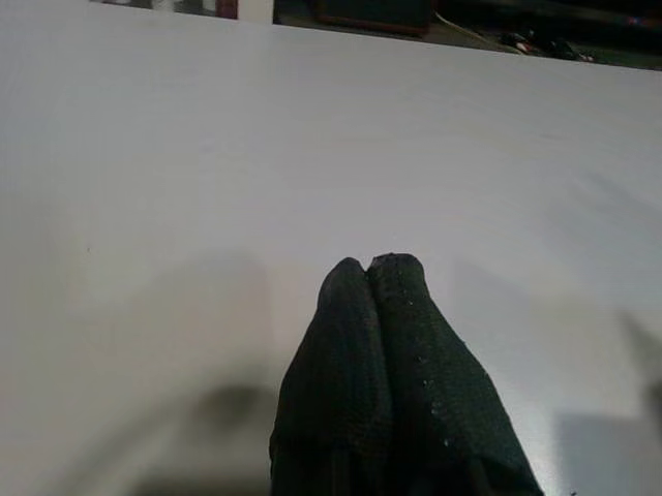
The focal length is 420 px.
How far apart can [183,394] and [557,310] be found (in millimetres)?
163

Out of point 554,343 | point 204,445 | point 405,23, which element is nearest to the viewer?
point 204,445

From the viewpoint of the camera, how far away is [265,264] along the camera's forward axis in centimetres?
18.5

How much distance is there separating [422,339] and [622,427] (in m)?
0.138

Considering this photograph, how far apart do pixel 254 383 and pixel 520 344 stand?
11.0cm

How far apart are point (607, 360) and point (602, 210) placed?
0.126 metres

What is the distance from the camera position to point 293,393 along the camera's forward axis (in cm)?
6.7

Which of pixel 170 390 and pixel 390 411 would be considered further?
pixel 170 390

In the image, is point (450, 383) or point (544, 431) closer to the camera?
point (450, 383)

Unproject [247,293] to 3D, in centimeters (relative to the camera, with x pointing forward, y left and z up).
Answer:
(17.2, 3.4, -1.7)

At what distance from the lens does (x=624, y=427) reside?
155mm

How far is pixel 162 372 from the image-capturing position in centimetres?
14.1

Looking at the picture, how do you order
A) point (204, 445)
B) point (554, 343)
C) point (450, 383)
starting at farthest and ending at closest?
point (554, 343), point (204, 445), point (450, 383)

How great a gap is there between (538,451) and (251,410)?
0.098 metres

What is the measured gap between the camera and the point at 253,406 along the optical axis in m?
0.139

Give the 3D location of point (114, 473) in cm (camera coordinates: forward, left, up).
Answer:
(11.8, 6.1, -6.2)

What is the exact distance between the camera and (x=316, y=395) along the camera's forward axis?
0.063 metres

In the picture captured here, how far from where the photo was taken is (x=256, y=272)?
18.1 centimetres

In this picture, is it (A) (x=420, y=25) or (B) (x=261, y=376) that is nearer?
(B) (x=261, y=376)

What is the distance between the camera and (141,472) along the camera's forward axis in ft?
0.393

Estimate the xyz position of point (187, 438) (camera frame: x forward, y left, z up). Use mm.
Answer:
(128, 44, -57)

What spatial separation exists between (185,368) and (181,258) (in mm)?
53

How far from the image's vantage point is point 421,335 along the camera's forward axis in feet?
0.222
